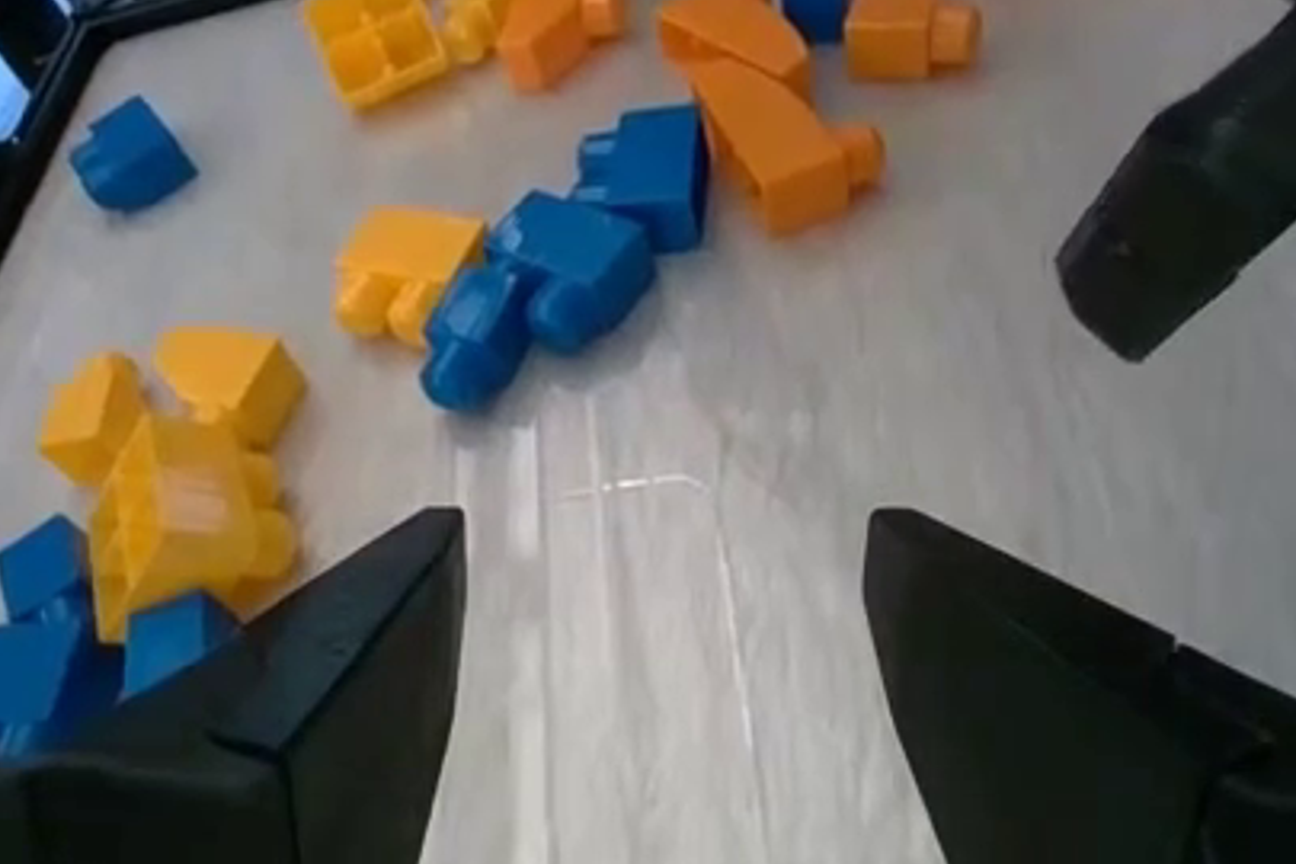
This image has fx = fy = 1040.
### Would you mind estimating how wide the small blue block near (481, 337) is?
Roughly 4.3 cm.

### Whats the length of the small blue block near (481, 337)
It's about 6.2 cm long.

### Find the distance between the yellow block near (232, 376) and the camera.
It's 44.6 cm away.

